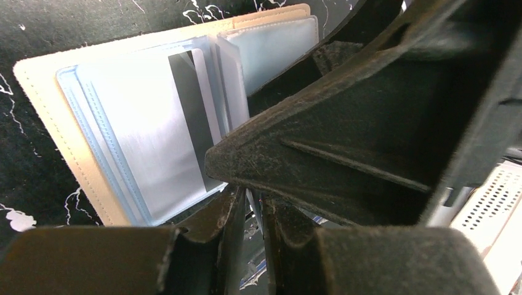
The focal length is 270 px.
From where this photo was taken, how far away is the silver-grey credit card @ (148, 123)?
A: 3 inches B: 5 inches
B
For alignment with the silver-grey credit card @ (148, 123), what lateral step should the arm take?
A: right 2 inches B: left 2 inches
B
